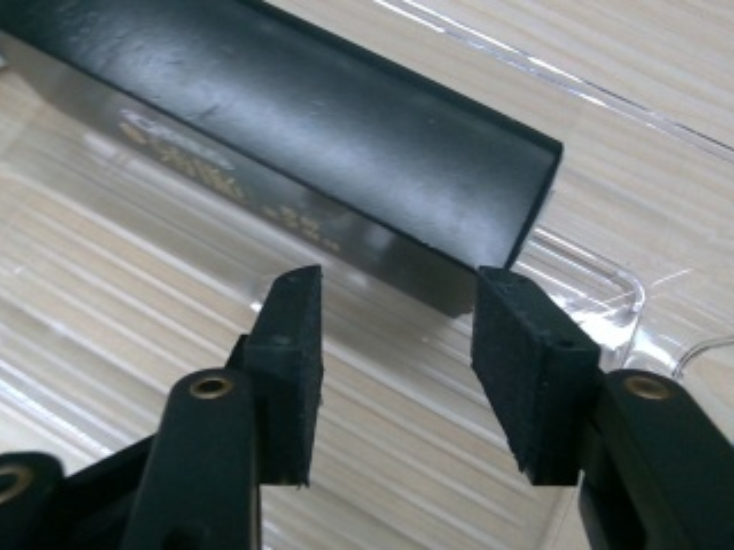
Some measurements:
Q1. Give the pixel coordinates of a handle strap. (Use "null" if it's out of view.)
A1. null

Q2. What distance separates the box at [331, 113] from the camera? (Use "null" if it's out of view.)
A2. Approximately 12.5 cm

